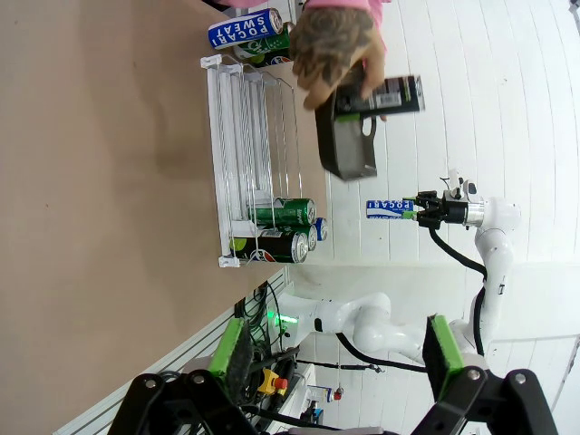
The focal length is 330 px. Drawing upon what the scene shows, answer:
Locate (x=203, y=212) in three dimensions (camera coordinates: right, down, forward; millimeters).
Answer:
(-146, -14, 546)

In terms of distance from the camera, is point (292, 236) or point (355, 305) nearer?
point (292, 236)

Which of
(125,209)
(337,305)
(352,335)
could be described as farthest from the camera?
(337,305)

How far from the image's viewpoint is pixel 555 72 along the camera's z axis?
4.616 ft

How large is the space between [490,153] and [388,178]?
678mm

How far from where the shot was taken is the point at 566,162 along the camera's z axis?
4.875 feet

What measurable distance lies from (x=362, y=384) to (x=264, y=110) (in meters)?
2.161

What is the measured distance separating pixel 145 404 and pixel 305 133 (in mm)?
984

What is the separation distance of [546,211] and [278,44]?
1.928m

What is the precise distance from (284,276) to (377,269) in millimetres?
1102

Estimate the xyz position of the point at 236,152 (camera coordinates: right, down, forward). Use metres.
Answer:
(-0.101, -0.133, 0.625)

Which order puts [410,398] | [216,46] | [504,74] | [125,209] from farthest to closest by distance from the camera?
1. [410,398]
2. [504,74]
3. [216,46]
4. [125,209]

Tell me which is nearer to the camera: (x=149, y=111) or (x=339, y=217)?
(x=149, y=111)

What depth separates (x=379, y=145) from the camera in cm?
198.4

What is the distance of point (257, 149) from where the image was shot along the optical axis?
70.7 centimetres

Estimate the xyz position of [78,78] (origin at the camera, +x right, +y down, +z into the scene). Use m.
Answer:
(-0.247, -0.167, 0.304)

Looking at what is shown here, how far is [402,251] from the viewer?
2.031 metres

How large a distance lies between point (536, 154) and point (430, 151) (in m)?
0.696

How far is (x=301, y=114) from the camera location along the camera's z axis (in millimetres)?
972

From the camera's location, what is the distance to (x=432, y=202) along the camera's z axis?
84.2 cm

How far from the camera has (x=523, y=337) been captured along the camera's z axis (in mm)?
1729

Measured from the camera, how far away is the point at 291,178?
89.5 cm

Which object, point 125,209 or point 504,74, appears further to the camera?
point 504,74
